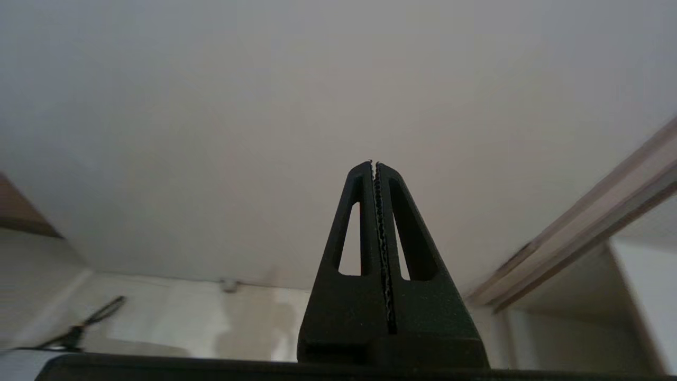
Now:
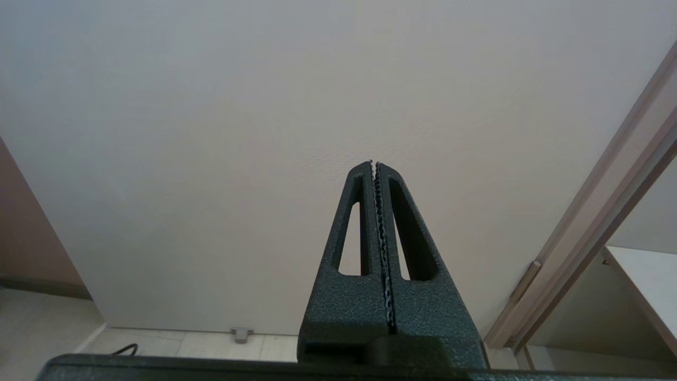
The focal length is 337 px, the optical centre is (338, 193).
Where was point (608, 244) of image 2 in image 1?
[611, 239]
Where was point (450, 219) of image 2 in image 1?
[451, 203]
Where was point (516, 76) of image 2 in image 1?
[561, 64]
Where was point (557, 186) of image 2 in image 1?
[574, 181]
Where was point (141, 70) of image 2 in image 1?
[81, 22]
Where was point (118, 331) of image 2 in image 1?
[105, 275]
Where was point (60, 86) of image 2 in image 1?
out of view
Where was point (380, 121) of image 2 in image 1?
[385, 102]
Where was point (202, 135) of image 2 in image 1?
[171, 103]
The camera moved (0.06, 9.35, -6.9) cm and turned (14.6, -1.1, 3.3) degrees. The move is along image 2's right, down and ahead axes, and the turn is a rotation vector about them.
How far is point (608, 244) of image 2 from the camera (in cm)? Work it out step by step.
Same point in image 1: (611, 239)
Lens distortion: too large to triangulate
Estimated depth ≈ 56.3 cm
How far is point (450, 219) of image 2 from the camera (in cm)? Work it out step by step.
Same point in image 1: (451, 203)
Lens distortion: small
Corrected for the turn = (451, 203) rotated by (-14.6, 1.1, -3.3) degrees = (466, 285)
Disparity in y = 285 - 219 = 66 px
Pixels from centre = 285 - 193 = 92 px
Depth = (focal length × move down - pixels from centre × move ahead) / disparity = (337 × 9.35 - 92 × (-6.9)) / 66 = (3150.95 - (-634.8)) / 66 = 3785.75 / 66 = 57.4 cm
